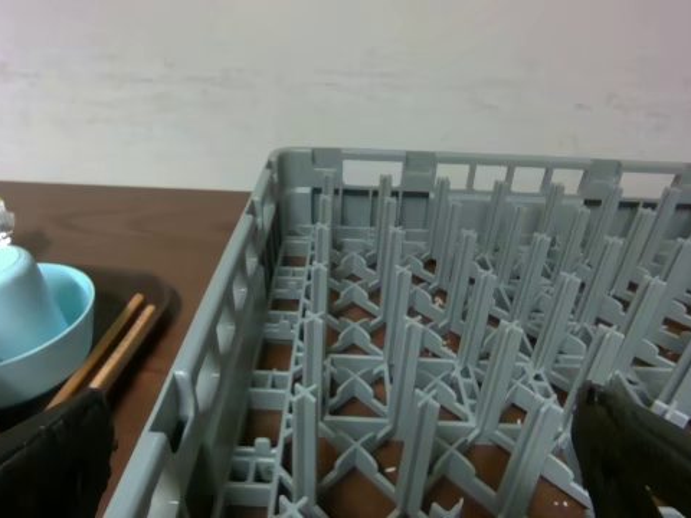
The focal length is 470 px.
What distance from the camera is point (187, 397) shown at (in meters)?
0.200

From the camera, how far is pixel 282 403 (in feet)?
0.985

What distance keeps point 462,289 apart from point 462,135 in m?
0.276

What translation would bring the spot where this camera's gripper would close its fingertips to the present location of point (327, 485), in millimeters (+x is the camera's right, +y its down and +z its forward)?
(-7, 89, 158)

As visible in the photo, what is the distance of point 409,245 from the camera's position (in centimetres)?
48.3

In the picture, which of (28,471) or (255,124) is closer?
(28,471)

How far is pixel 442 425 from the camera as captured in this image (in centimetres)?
27.7

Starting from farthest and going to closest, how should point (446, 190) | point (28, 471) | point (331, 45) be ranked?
point (331, 45)
point (446, 190)
point (28, 471)

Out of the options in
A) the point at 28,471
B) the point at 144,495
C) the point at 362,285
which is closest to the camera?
the point at 28,471

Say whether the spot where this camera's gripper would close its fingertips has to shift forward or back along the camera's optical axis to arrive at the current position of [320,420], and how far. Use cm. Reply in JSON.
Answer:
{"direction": "forward", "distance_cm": 18.7}

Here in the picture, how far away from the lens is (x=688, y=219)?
1.575ft

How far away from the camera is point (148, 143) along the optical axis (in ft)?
1.933

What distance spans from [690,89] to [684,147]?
69 millimetres

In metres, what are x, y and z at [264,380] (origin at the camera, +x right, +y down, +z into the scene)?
(-0.054, 0.081, 0.311)

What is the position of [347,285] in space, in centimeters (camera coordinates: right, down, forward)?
(0.2, 2.4, 41.6)

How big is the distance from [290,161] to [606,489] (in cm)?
41.0

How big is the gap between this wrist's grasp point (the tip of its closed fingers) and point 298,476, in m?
0.152

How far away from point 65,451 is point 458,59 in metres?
0.546

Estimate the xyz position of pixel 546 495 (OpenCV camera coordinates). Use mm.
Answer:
(111, 131, 260)

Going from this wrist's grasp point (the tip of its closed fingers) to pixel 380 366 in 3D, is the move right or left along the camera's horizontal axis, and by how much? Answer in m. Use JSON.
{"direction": "right", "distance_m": 0.027}

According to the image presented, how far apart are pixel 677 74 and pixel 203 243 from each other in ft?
1.827

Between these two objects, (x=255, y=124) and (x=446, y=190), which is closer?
(x=446, y=190)

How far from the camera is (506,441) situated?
280mm

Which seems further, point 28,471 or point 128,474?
point 128,474

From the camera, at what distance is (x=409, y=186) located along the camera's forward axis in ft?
1.568

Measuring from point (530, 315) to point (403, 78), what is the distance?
310 mm

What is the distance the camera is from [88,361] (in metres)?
0.309
